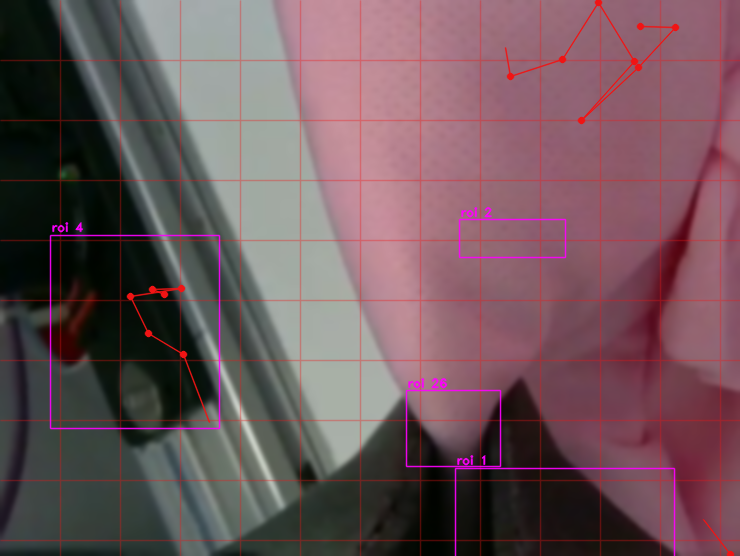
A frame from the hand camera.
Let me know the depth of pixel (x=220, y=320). 325 millimetres
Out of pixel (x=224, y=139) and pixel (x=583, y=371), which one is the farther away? pixel (x=224, y=139)
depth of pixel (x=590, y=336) 152 millimetres
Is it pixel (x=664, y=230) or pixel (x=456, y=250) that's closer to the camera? pixel (x=456, y=250)
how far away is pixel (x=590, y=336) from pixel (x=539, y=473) 60 millimetres
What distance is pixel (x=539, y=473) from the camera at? 97 millimetres
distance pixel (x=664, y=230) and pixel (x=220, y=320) 212 millimetres
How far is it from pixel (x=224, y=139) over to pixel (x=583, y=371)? 172 millimetres
